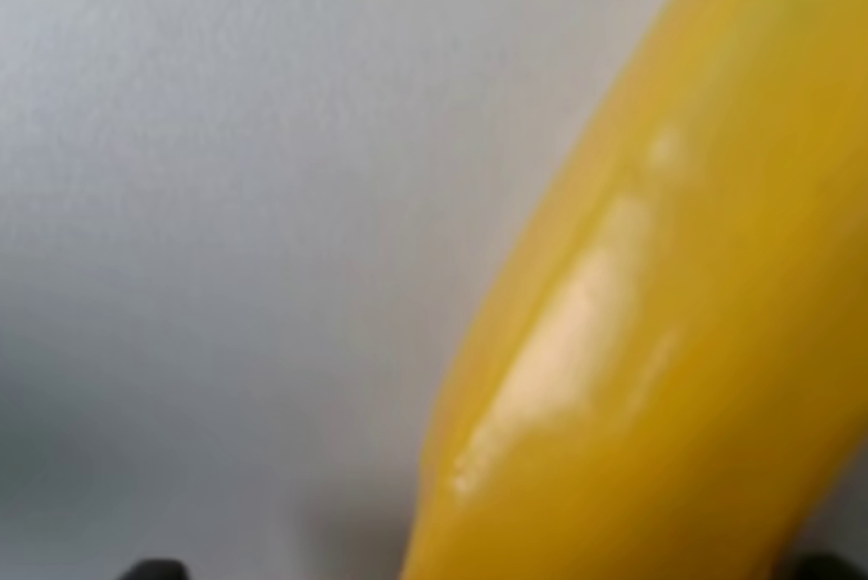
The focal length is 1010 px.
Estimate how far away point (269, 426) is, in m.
0.13
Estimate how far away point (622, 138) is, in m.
0.09
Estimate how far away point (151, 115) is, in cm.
11.6
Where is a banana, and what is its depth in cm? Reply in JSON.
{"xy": [749, 263], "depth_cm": 8.2}
